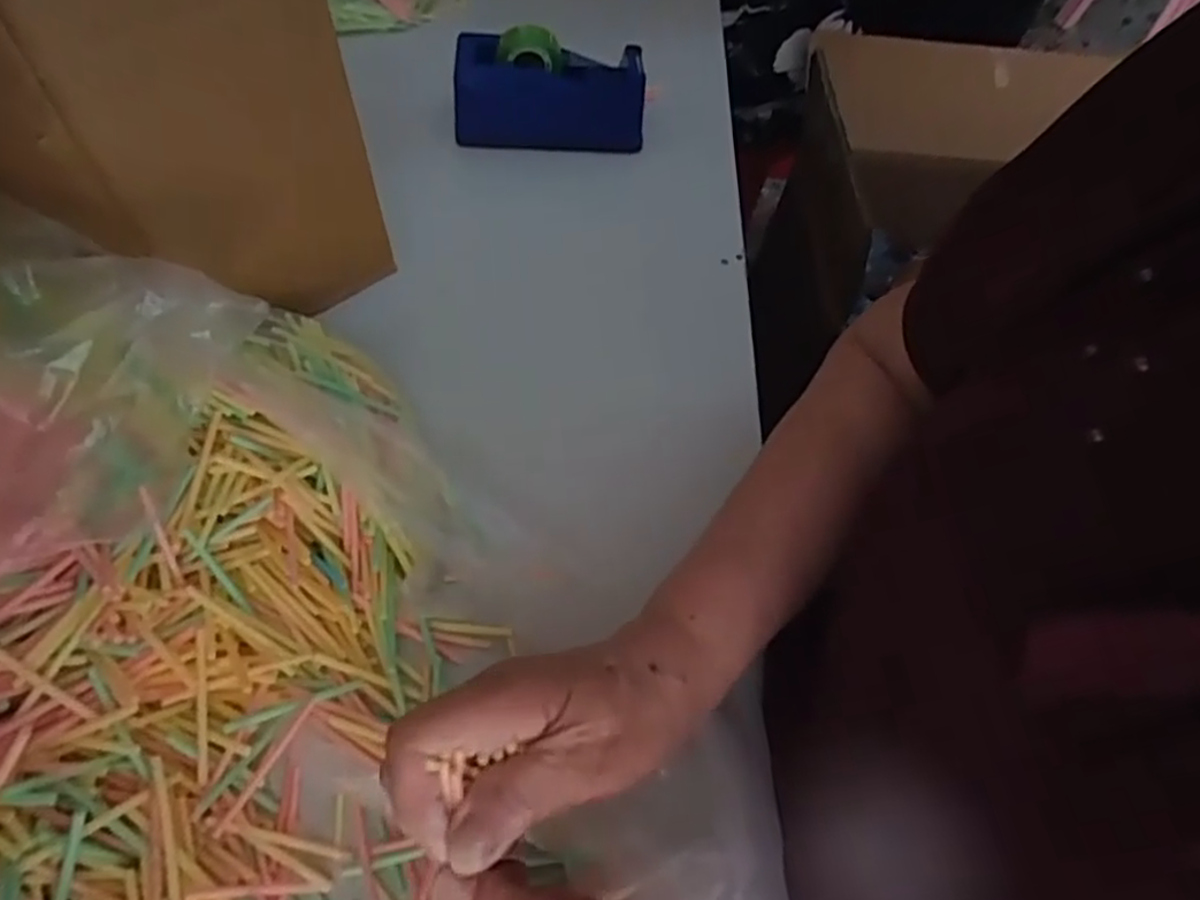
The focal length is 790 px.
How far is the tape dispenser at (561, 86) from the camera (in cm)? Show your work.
Opposite edges: (453, 88), (644, 98)
Physical size ≈ 15.0 cm
Size in the image = √((644 - 453)² + (98 - 88)²) = 191 px
Distance from the camera = focal length × physical size / size in the image = 790 × 15.0 / 191 = 62.0 cm
